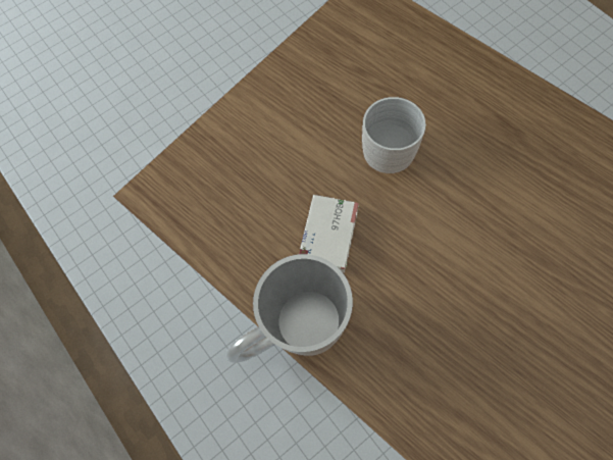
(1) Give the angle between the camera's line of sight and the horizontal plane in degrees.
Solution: approximately 68°
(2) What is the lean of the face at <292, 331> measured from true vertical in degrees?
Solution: approximately 90°
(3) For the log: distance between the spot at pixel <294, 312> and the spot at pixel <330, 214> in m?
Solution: approximately 0.098m
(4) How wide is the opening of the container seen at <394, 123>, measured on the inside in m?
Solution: approximately 0.055m
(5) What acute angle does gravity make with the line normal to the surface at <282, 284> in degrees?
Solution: approximately 85°
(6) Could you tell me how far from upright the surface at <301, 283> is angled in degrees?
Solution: approximately 5°
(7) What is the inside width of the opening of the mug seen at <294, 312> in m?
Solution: approximately 0.066m
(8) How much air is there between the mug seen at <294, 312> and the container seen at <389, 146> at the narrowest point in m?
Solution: approximately 0.130m
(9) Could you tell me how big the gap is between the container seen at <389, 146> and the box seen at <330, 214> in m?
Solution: approximately 0.045m
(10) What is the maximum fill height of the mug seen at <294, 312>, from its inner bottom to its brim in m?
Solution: approximately 0.078m
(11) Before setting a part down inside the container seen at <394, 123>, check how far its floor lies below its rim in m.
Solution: approximately 0.040m
